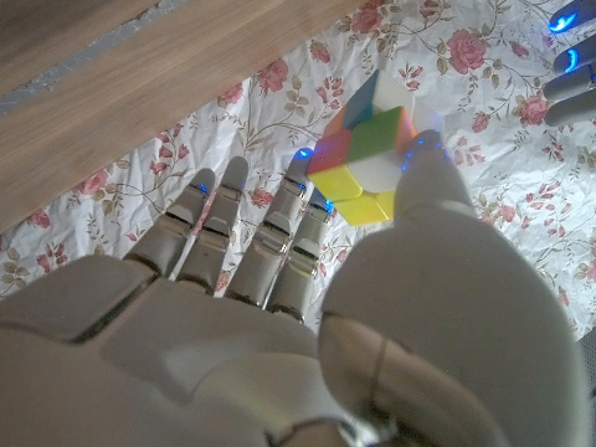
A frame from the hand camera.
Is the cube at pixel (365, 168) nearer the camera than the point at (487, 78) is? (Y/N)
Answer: Y
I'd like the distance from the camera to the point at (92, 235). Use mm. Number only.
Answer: 453
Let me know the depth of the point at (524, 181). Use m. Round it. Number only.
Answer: 0.61
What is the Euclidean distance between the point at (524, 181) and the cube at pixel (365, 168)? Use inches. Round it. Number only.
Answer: 25
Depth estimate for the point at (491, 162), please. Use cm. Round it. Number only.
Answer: 60
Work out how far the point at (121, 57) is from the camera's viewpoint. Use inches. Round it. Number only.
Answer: 10
